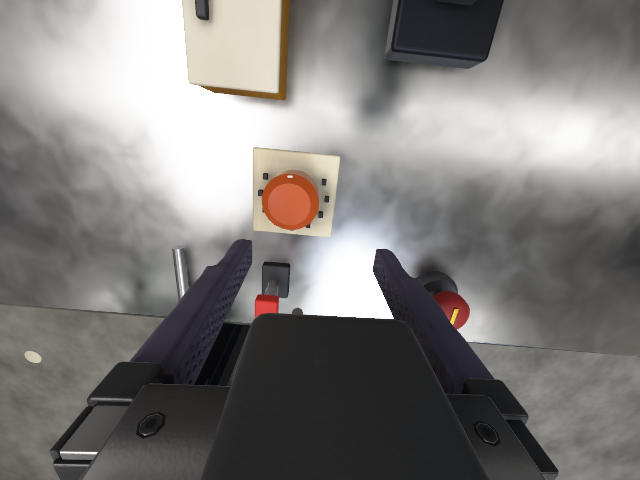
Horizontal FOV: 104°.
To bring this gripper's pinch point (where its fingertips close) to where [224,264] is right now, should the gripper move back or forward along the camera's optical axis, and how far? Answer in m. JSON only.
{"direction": "back", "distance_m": 0.040}

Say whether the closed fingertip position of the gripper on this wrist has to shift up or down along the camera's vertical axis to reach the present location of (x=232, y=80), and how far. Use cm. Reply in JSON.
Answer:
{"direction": "up", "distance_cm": 16.2}

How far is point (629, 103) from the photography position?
298 millimetres

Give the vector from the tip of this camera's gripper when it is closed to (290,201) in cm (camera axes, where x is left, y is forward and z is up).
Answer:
(2.9, 11.2, 5.3)

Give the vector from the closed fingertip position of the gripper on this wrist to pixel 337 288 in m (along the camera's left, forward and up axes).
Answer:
(-0.031, 0.224, -0.065)

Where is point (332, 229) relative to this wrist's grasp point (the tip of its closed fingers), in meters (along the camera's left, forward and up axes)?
(-0.022, 0.189, 0.025)

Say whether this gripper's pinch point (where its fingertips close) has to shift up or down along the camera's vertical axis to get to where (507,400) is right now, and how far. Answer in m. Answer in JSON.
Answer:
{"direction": "down", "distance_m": 0.034}

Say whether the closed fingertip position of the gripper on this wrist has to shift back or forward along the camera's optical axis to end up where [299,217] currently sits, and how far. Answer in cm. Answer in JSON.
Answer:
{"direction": "forward", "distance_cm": 11.9}

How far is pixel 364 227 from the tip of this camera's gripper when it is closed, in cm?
20.1

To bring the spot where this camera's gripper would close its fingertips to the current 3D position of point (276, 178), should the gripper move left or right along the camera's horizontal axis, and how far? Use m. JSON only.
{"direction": "left", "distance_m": 0.044}

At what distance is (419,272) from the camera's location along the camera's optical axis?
38.1cm

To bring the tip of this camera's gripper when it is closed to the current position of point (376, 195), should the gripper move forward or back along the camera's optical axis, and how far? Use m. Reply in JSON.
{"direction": "forward", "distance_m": 0.171}

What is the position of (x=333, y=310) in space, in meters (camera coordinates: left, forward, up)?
(-0.022, 0.407, -0.114)

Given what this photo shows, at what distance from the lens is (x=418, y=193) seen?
1.110 feet

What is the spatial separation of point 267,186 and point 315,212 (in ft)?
0.20

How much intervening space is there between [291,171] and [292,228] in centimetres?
6.7

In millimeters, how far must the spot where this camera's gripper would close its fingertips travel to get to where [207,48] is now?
219

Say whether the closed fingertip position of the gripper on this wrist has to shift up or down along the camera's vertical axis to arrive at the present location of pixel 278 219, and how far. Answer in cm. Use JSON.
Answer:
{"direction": "up", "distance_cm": 3.4}

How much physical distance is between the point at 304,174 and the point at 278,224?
68mm

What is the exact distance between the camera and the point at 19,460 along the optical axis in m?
2.08
